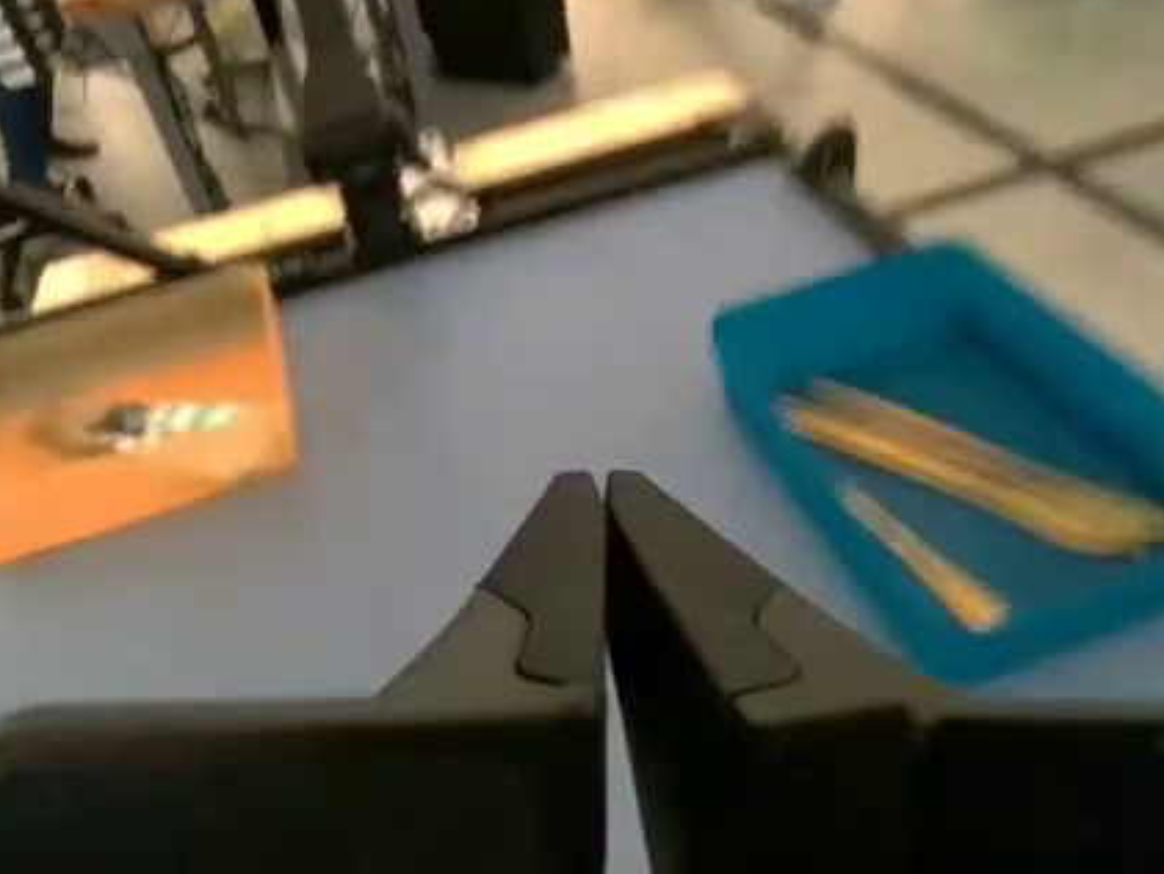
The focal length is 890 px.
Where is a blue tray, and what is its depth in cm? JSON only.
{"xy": [924, 330], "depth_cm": 60.3}
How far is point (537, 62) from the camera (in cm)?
292.2
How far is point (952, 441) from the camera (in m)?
0.530
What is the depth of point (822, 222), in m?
0.725
